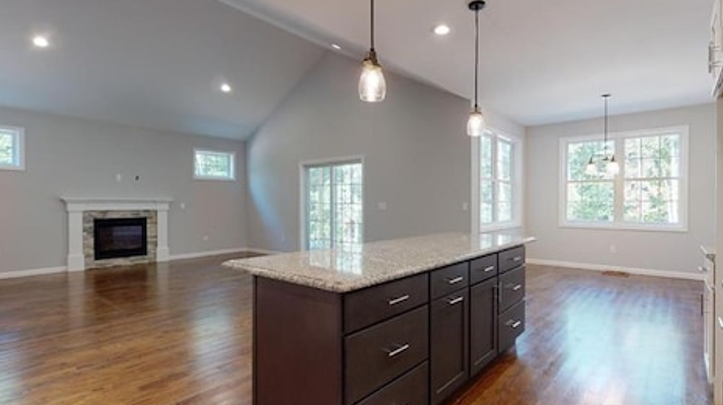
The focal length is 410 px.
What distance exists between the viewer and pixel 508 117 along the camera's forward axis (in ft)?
22.2

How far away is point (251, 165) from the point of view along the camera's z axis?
30.8ft

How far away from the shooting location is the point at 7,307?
15.7ft

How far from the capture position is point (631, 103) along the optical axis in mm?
5734

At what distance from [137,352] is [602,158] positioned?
22.5ft

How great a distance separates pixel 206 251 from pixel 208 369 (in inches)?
252

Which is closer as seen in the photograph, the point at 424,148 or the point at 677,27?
the point at 677,27

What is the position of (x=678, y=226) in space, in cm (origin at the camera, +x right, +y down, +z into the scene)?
(486, 37, 582)

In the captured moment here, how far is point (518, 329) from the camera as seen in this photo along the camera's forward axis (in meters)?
3.10

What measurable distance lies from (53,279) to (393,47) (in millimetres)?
6068

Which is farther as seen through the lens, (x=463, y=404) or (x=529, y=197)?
(x=529, y=197)

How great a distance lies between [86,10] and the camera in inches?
207

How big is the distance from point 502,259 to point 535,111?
170 inches

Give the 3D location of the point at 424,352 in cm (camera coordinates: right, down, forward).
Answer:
(33, 77, 205)

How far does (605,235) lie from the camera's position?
6503 mm

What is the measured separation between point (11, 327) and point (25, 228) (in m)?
3.51

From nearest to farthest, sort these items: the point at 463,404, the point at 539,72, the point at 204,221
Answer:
the point at 463,404 → the point at 539,72 → the point at 204,221

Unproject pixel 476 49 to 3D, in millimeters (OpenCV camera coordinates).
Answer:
(1118, -1474, 3843)

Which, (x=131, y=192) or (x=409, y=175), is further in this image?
(x=131, y=192)

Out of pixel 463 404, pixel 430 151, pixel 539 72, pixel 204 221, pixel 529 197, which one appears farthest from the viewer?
pixel 204 221

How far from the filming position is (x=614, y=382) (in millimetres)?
2549

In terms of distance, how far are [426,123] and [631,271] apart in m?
4.10

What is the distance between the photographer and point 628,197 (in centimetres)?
631
